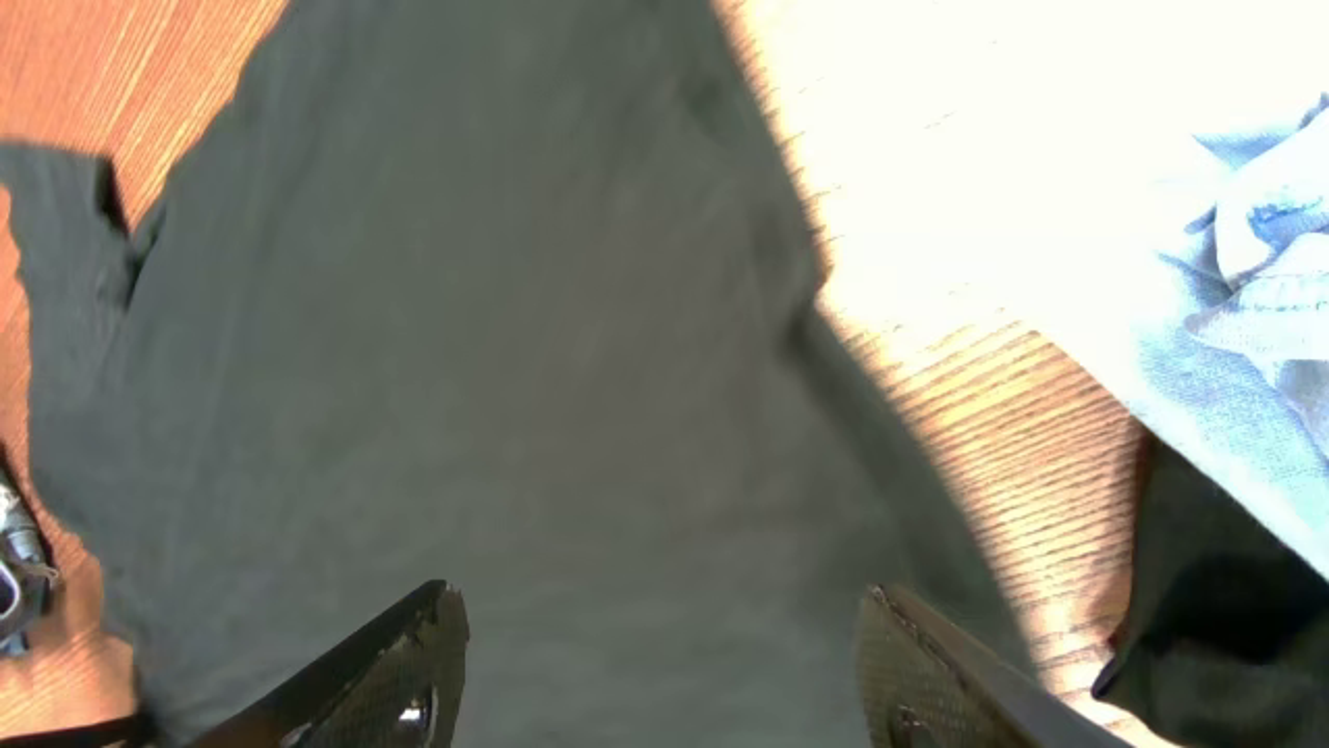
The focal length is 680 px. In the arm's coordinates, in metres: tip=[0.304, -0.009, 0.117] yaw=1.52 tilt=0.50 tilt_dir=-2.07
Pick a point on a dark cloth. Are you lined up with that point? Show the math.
Dark cloth: at (1215, 672)
Spot straight below the gripper: (843, 407)
Gap right in the image ≈ 0.092 m
Gap up in the image ≈ -0.045 m
Image right, in the arm's axes = (cos(yaw), sin(yaw)) = (cos(1.52), sin(1.52)) = (0.051, 0.999)
Image up, in the arm's axes = (-sin(yaw), cos(yaw)) = (-0.999, 0.051)
Move = gap right × image right + gap up × image up = 0.092 × (0.051, 0.999) + (-0.045) × (-0.999, 0.051) = (0.050, 0.090) m
New position = tip + move = (0.304, -0.009) + (0.050, 0.090) = (0.354, 0.081) m
Length of the move = √(0.050² + 0.090²) = 0.103 m
Lined up (within 0.02 m)? 0.103 ≥ 0.02, so no
